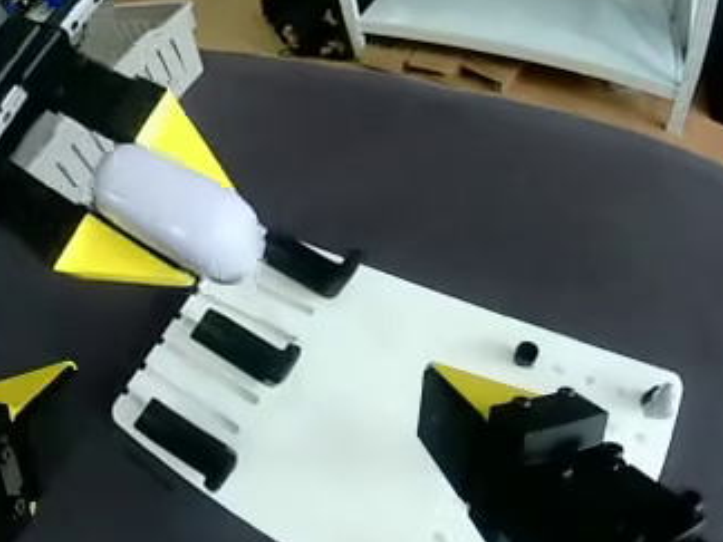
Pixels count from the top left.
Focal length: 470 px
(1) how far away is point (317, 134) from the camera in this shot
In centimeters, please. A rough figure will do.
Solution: 35 cm.
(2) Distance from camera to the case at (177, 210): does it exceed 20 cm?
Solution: No.
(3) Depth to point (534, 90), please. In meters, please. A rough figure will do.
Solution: 1.38 m.
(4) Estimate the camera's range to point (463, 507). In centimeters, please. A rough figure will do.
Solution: 21 cm.
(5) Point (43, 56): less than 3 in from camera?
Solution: No.
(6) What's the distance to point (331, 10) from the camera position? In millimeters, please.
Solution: 1487 mm.
